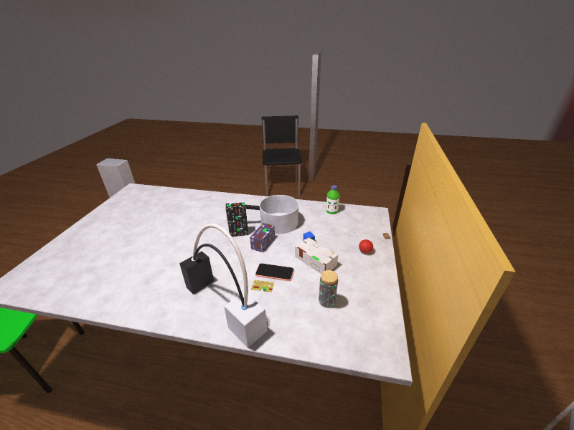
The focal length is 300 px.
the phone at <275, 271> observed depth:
1.27 m
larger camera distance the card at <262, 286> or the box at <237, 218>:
The box
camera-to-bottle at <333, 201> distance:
1.60 m
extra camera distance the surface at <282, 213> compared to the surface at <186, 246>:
0.22 m
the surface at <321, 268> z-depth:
1.25 m
